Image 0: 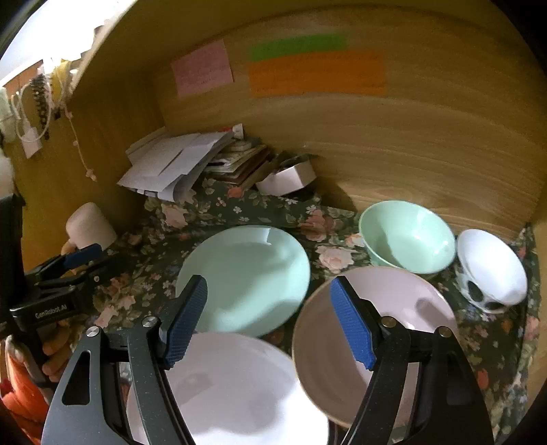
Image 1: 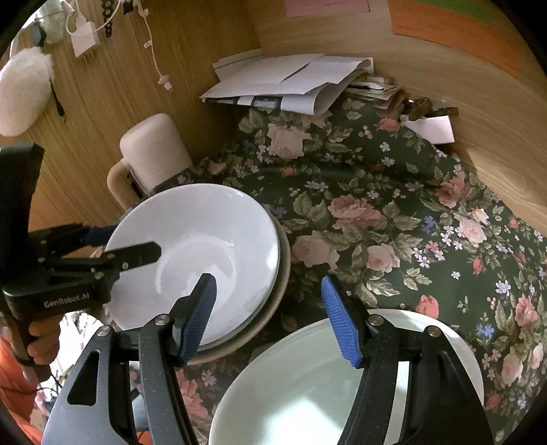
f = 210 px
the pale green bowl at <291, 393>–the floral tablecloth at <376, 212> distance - 191 mm.
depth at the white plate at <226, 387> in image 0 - 164 mm.
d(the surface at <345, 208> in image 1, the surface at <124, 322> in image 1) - 228 mm.
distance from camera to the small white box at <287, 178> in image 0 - 277 mm.
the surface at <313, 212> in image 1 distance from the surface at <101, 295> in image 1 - 209 mm.
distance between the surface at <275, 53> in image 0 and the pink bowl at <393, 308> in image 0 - 348 mm.
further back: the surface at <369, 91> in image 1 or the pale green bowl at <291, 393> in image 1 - The surface at <369, 91> in image 1.
